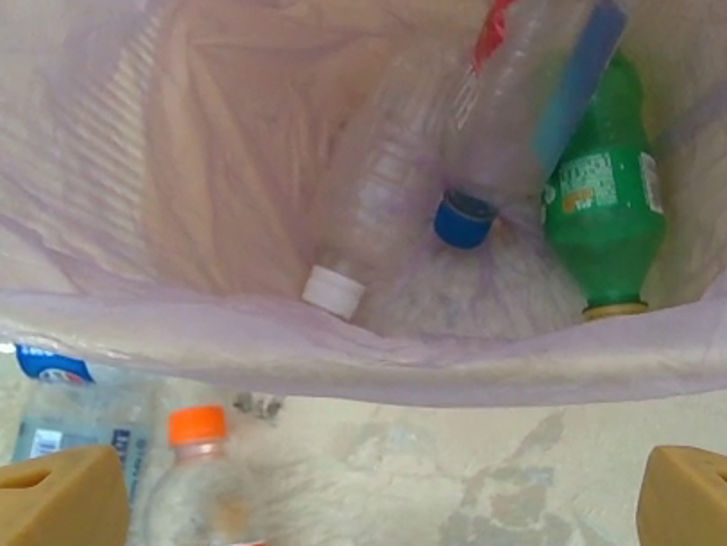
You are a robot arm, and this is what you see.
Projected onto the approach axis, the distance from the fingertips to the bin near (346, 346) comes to 2.0 cm.
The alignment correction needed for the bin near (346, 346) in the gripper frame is 0.6 cm to the left and 0.7 cm up.
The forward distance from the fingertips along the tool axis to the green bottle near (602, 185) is 25.8 cm.
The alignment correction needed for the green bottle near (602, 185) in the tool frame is 10.9 cm to the right and 6.9 cm down.
